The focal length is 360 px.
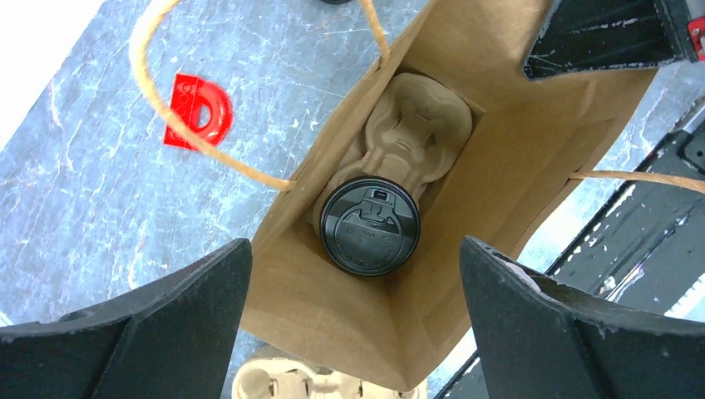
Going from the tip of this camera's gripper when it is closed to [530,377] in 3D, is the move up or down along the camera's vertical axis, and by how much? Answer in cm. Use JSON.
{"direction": "down", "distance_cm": 2.5}

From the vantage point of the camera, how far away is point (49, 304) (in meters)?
0.53

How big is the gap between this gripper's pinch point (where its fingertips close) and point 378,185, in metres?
0.17

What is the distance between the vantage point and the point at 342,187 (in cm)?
31.6

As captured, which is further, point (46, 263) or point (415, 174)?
point (46, 263)

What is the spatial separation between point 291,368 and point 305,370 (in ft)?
0.06

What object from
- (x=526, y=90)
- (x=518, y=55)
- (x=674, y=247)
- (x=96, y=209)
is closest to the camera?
(x=518, y=55)

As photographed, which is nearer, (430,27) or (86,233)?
(430,27)

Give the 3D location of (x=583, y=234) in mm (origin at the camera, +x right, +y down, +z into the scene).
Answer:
(259, 39, 410)

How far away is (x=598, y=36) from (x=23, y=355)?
0.751 feet

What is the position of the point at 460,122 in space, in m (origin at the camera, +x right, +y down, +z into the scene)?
(0.110, -0.084, 0.386)

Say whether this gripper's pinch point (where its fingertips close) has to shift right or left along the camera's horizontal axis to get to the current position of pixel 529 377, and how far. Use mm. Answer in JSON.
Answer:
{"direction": "right", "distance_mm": 44}

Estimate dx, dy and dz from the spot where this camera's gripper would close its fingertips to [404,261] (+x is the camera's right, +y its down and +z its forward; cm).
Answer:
(4.3, 3.5, 16.7)

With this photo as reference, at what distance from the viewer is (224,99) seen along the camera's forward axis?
1.576ft

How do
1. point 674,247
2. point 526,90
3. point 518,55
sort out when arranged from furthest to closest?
point 674,247
point 526,90
point 518,55

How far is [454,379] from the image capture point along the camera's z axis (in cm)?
42.9

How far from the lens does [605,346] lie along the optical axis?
6.1 cm

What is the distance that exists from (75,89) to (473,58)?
567mm

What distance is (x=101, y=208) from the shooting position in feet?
1.69

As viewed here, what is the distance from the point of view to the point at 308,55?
1.534ft

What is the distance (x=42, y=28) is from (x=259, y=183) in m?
0.39

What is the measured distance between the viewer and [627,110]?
18.3 centimetres

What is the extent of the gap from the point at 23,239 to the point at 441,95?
63.6 cm

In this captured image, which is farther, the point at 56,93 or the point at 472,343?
the point at 56,93

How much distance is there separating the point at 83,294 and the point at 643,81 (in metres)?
0.67

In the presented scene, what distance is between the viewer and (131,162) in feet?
1.67

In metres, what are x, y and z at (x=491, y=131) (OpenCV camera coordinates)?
(0.125, -0.065, 0.336)
